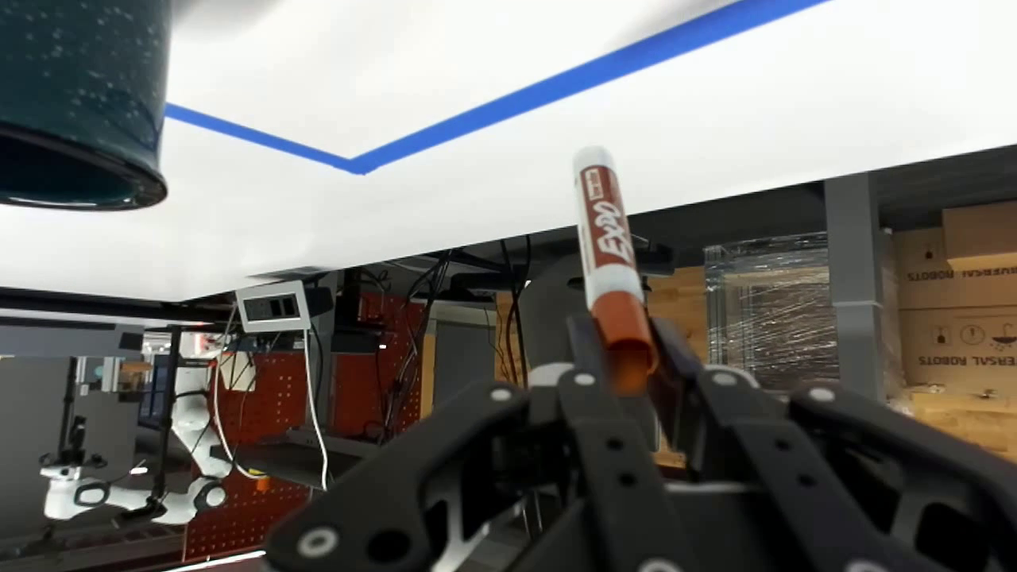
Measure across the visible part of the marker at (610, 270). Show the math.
Real size ≈ 1.6 cm
Edge pixels: (584, 276), (636, 265)
Size in pixels = √((636 − 584)² + (276 − 265)²) = 53 px
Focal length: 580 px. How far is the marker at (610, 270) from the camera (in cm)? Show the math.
Distance = focal length × real size ÷ size in pixels = 580 × 1.6 ÷ 53 = 17.5 cm
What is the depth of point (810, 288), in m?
3.22
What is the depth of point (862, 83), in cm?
30.0
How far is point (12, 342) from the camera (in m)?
1.77
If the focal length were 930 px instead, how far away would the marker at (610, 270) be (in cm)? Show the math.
Distance = focal length × real size ÷ size in pixels = 930 × 1.6 ÷ 53 = 28.1 cm
